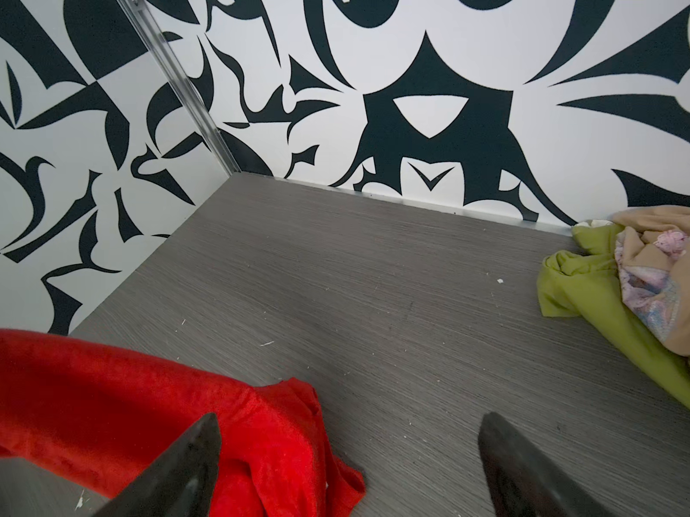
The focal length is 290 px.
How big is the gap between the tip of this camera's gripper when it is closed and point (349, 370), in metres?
0.310

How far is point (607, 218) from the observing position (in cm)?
41.3

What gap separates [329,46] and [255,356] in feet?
1.558

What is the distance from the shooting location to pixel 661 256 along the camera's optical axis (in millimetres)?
292

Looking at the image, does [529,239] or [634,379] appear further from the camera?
[529,239]

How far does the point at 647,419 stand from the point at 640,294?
115mm

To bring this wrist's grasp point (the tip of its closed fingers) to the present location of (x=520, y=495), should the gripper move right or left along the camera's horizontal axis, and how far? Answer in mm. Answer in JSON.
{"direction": "right", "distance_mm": 44}

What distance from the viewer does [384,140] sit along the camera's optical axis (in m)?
0.536

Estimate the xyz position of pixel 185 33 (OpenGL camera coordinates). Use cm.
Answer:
(-32.7, 43.4, -60.9)

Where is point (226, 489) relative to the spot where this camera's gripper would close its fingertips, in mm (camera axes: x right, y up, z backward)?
(-107, -142, -165)

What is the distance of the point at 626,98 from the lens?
32.1cm

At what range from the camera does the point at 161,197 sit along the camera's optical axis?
0.743 meters

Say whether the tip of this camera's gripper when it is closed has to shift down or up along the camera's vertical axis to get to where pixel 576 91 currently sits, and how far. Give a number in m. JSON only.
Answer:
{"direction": "up", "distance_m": 0.239}

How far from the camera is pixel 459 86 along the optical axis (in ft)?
1.336

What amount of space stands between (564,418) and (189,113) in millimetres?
922

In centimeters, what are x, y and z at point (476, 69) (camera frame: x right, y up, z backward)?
(17.6, 23.6, -38.2)

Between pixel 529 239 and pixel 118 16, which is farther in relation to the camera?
pixel 118 16

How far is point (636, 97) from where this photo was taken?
0.316 meters

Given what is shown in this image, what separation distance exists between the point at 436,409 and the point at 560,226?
344 millimetres

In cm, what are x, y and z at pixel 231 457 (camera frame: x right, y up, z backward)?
(-9.6, -15.8, -24.6)

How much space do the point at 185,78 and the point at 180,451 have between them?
84.2 centimetres

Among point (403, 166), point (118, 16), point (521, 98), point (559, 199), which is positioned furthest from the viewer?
point (118, 16)

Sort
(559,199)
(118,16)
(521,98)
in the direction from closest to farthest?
(521,98) < (559,199) < (118,16)

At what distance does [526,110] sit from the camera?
38.2 cm

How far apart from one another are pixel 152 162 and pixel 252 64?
33.8 cm

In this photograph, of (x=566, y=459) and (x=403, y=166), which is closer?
(x=566, y=459)

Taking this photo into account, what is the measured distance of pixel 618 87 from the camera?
31.9 cm
